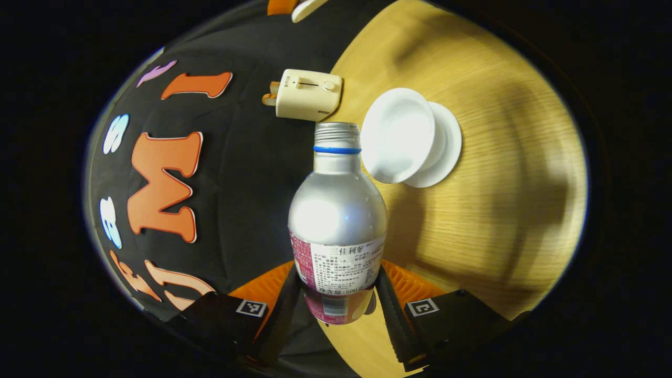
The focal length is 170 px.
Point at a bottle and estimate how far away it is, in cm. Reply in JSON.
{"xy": [337, 223], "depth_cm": 7.7}
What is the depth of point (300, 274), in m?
0.102
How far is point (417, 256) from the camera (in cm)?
15.0
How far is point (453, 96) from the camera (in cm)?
10.7
